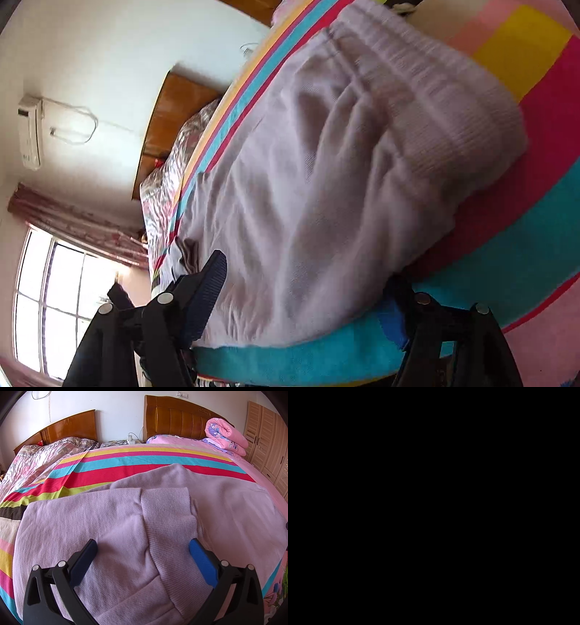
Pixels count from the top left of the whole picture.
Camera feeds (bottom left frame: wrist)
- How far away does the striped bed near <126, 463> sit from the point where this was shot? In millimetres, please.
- It's roughly 270 mm from the lens.
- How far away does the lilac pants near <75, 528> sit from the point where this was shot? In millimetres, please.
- It's roughly 113 mm from the lens.
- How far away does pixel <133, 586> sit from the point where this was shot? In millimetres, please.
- It's roughly 82 mm from the lens.
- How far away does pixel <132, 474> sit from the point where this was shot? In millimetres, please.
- It's roughly 230 mm from the lens.
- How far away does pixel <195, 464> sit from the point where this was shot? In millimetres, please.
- It's roughly 299 mm from the lens.
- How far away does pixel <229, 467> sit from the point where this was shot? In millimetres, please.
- It's roughly 334 mm from the lens.
